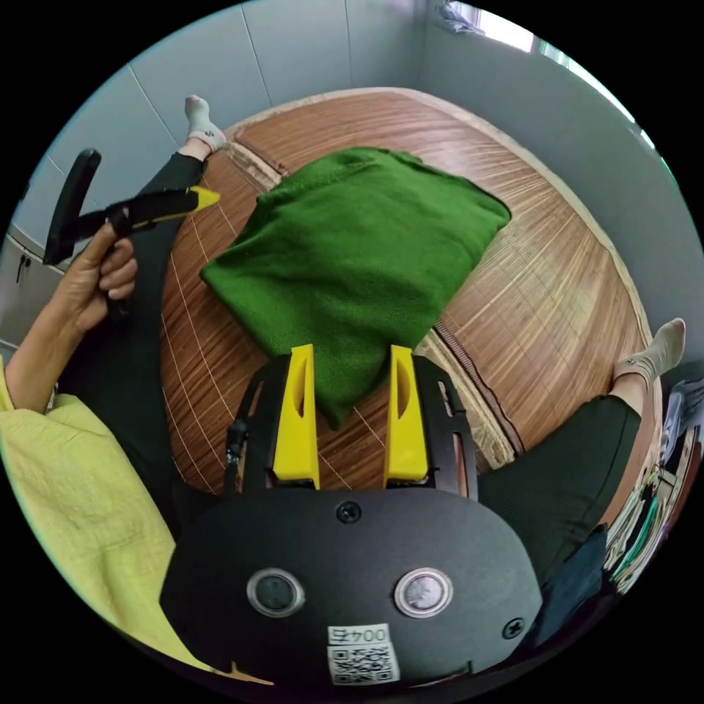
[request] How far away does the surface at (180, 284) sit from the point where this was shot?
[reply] 0.250 m
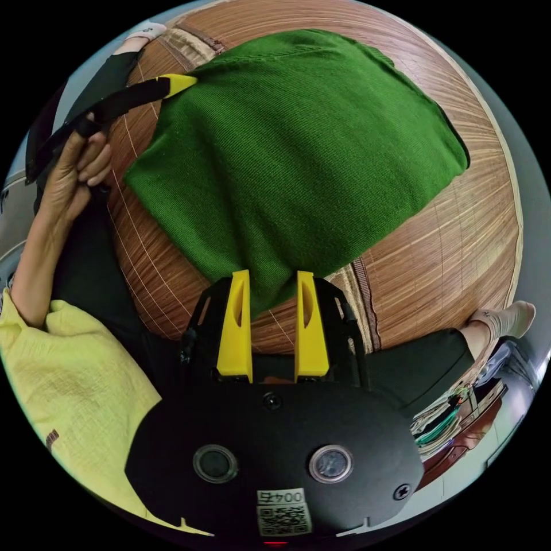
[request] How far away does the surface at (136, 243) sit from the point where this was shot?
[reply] 0.195 m
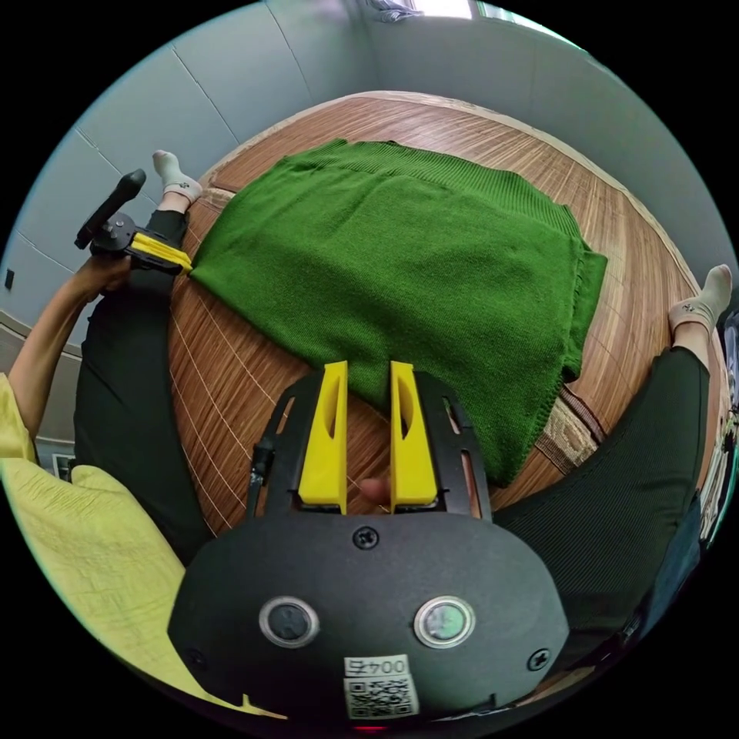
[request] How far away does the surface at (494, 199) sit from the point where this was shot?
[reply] 0.171 m
